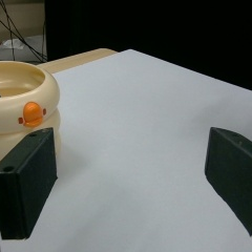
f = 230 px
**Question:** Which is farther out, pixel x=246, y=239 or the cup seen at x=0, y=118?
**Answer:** pixel x=246, y=239

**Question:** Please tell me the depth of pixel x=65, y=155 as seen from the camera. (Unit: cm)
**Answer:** 27.4

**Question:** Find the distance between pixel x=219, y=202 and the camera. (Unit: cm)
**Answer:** 25.5

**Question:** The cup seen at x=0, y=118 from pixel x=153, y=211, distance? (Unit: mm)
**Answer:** 168

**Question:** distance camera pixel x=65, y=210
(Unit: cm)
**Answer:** 21.5

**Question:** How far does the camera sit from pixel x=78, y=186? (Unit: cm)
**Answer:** 24.1

